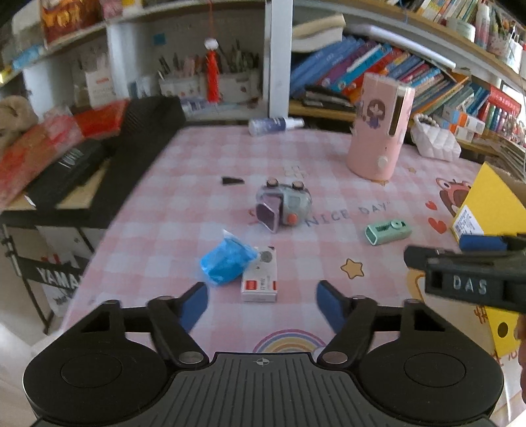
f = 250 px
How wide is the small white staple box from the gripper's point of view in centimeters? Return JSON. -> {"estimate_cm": 3.0}
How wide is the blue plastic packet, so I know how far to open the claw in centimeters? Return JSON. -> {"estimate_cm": 4.4}
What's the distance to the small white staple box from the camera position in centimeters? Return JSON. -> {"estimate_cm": 21.6}
